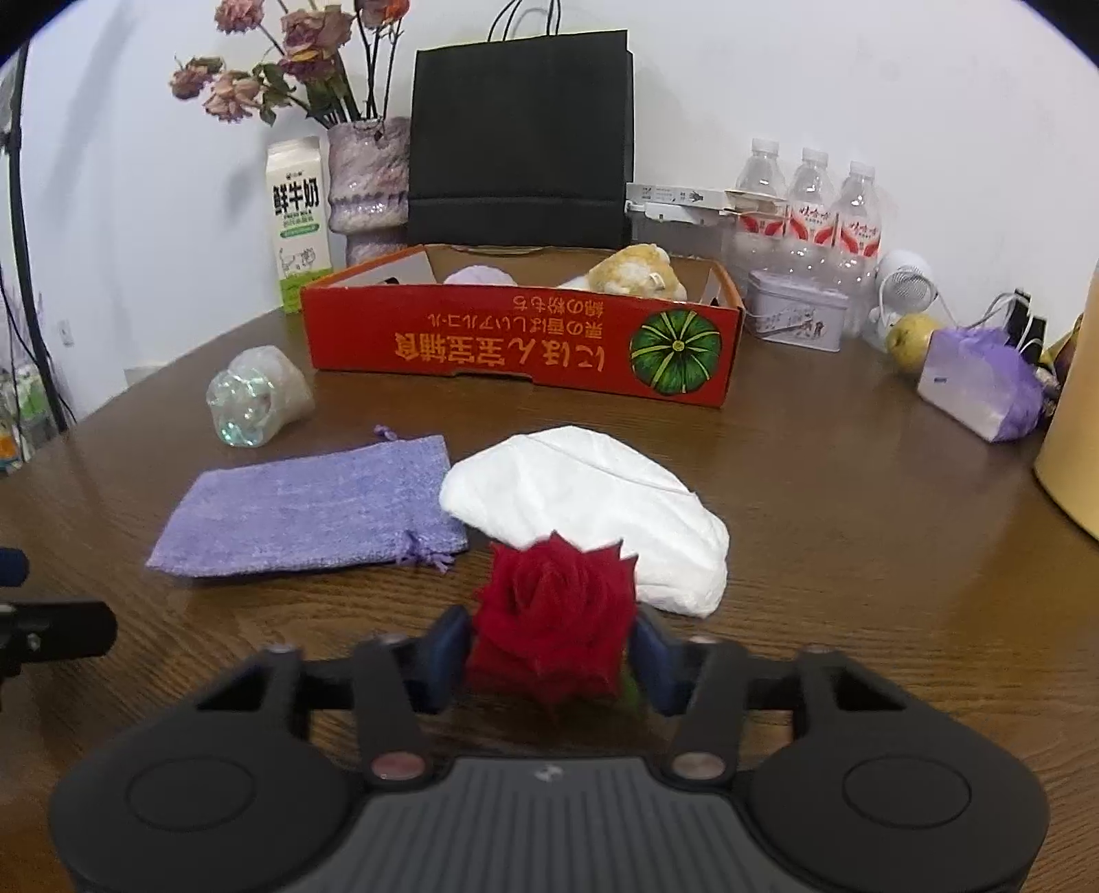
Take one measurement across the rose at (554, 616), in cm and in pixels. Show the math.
Real size ~ 4.3 cm
Opposite edges: (540, 701), (567, 542)
Size in pixels = sqrt((567 - 540)**2 + (701 - 542)**2) = 161 px
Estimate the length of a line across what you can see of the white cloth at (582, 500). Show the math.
Real size ~ 10.8 cm
Opposite edges: (474, 455), (725, 561)
Size in pixels = sqrt((725 - 474)**2 + (561 - 455)**2) = 272 px
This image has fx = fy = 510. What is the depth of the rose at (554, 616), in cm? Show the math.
Depth = focal length * real size / size in pixels = 510 * 4.3 / 161 = 13.6 cm
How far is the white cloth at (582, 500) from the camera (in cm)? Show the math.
Depth = focal length * real size / size in pixels = 510 * 10.8 / 272 = 20.2 cm
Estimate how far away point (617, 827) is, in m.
0.046
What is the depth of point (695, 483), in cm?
25.7
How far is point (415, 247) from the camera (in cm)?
51.0
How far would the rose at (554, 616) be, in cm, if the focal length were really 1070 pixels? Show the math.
Depth = focal length * real size / size in pixels = 1070 * 4.3 / 161 = 28.6 cm
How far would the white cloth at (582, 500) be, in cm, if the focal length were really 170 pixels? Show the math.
Depth = focal length * real size / size in pixels = 170 * 10.8 / 272 = 6.8 cm
